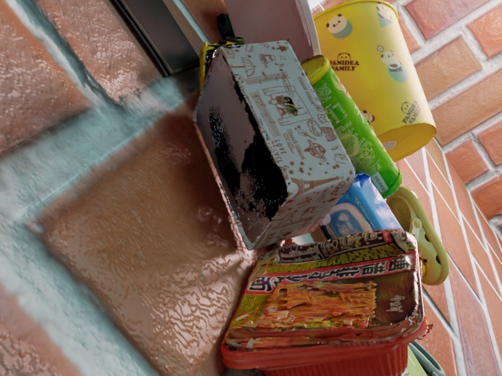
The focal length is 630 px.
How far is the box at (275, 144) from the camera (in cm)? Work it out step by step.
Edge pixels: (230, 45), (308, 233)
Physical size: about 22.2 cm
Size in the image = sqrt((308 - 230)^2 + (233 - 45)^2) = 204 px
Distance = focal length * physical size / size in the image = 630 * 22.2 / 204 = 68.6 cm
